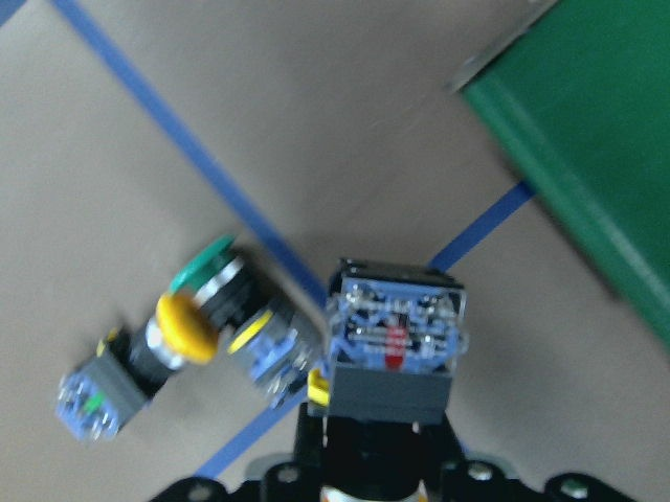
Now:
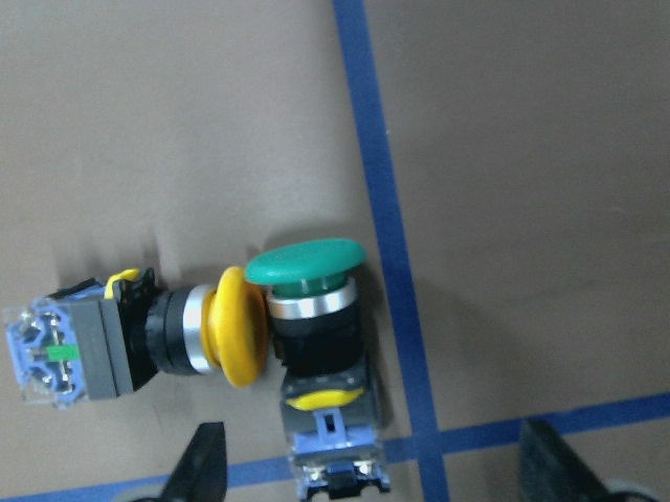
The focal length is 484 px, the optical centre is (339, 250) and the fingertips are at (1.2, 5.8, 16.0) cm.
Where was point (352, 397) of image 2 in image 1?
[267, 322]
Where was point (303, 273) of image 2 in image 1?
[196, 267]
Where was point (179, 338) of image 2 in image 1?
[149, 354]
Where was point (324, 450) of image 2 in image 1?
[270, 366]
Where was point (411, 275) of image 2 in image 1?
[282, 236]
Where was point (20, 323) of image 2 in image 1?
[61, 402]
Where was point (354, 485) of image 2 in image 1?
[302, 377]
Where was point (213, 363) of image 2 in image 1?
[180, 354]
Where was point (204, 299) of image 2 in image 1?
[155, 321]
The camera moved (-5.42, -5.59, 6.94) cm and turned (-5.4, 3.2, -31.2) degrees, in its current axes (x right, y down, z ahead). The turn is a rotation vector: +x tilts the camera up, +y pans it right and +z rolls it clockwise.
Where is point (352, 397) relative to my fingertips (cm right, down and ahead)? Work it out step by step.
Match in image 1: (267, 322)
Lens distortion: small
With the camera's turn undone = (267, 322) rotated by (5.4, -3.2, 31.2) degrees = (226, 224)
Shift in y = 224 − 397 = -173 px
Pixels from centre = 224 − 250 = -26 px
Depth = (focal length × move down − pixels from centre × move ahead) / shift = (484 × (-5.59) − (-26) × 6.94) / (-173) = (-2705.56 − (-180.44)) / (-173) = -2525.12 / (-173) = 14.6 cm
Right of the camera = (x − centre x) × depth / focal length = (352 − 339) × 14.6 / 484 = 0.4 cm
Down from the camera = (y − centre y) × depth / focal length = (397 − 250) × 14.6 / 484 = 4.4 cm
From the fingertips = (right, down, depth) − fingertips = (0.4, 4.4, 14.6) − (1.2, 5.8, 16.0) = (-0.8, -1.4, -1.4) cm
Between the fingers? maybe
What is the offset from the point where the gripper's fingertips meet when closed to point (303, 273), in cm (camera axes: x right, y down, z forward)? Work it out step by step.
Match in image 1: (196, 267)
Lens distortion: small
With the camera's turn undone = (196, 267) rotated by (5.4, -3.2, 31.2) degrees = (191, 137)
Shift in y = 137 − 273 = -136 px
Pixels from centre = 137 − 250 = -113 px
Depth = (focal length × move down − pixels from centre × move ahead) / shift = (484 × (-5.59) − (-113) × 6.94) / (-136) = (-2705.56 − (-784.22)) / (-136) = -1921.34 / (-136) = 14.1 cm
Right of the camera = (x − centre x) × depth / focal length = (303 − 339) × 14.1 / 484 = -1.0 cm
Down from the camera = (y − centre y) × depth / focal length = (273 − 250) × 14.1 / 484 = 0.7 cm
From the fingertips = (right, down, depth) − fingertips = (-1.0, 0.7, 14.1) − (1.2, 5.8, 16.0) = (-2.2, -5.1, -1.9) cm
Between the fingers? no
